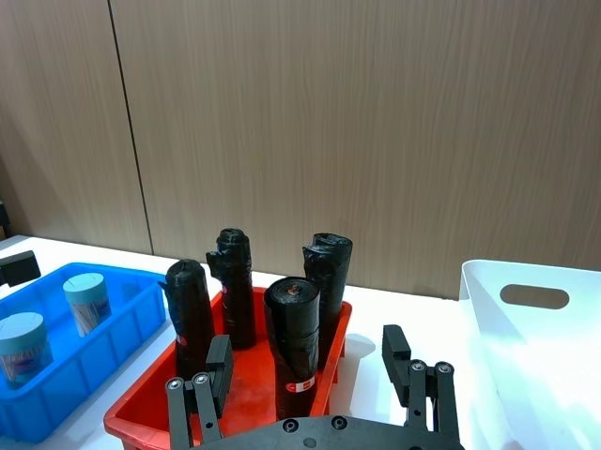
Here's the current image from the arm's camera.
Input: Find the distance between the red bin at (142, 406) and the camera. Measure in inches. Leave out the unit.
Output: 14
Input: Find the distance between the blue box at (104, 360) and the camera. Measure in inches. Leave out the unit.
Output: 17
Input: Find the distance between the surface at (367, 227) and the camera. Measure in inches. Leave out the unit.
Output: 24
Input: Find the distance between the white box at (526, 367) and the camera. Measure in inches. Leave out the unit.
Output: 18
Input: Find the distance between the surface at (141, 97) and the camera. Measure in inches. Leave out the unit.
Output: 26
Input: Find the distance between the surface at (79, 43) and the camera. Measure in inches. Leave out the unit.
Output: 25
